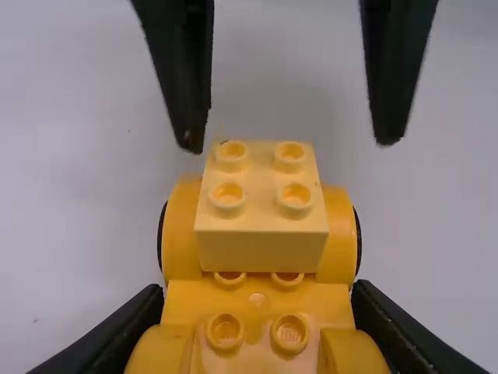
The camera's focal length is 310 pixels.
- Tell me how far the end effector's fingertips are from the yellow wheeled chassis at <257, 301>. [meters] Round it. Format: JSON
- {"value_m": 0.02}
